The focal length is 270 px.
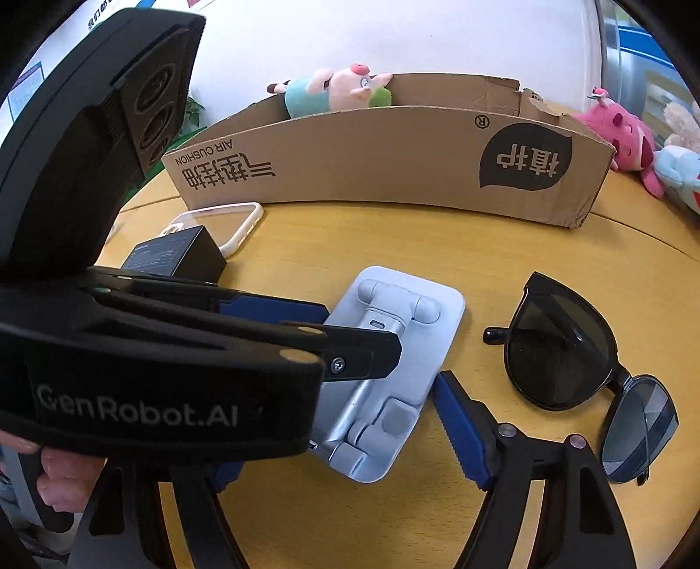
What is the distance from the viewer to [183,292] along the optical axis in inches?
3.83

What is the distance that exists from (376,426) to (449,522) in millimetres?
57

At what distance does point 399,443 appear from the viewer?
0.324 feet

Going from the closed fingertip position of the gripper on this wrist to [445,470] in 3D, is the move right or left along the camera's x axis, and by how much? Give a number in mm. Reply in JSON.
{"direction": "right", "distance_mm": 40}

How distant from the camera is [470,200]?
17.7 centimetres

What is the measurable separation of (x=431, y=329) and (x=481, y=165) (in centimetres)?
12.2

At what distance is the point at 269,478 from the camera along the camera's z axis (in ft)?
0.346

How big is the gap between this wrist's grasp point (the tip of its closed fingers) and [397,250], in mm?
93

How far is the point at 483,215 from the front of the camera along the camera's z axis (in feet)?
0.609

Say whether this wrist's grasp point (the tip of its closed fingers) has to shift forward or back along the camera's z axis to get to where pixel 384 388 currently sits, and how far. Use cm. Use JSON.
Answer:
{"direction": "back", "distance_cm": 2.1}

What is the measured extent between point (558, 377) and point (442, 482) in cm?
6.7

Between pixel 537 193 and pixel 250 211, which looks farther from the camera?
pixel 250 211

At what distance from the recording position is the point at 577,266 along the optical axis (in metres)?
0.140

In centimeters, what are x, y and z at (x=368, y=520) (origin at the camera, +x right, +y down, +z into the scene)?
(0.8, 9.2, 8.7)

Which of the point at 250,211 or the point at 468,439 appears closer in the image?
the point at 468,439

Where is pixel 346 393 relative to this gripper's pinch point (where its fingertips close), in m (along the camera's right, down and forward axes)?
(-0.003, 0.000, -0.022)

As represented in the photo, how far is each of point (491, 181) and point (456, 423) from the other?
6.32 inches

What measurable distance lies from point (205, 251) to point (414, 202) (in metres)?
0.166

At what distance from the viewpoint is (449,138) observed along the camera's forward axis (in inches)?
5.57

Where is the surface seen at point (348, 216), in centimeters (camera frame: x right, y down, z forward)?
(-0.2, -7.2, 21.2)

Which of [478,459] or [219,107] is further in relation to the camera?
[219,107]

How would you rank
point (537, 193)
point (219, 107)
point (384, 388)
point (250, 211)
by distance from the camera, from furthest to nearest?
point (219, 107)
point (250, 211)
point (537, 193)
point (384, 388)

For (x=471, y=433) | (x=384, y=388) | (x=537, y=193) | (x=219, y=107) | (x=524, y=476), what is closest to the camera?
(x=524, y=476)

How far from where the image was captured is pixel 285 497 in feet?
0.323

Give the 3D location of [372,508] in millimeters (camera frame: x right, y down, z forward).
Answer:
(9, 87, 91)

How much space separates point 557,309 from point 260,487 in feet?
0.521

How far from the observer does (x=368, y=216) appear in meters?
0.206
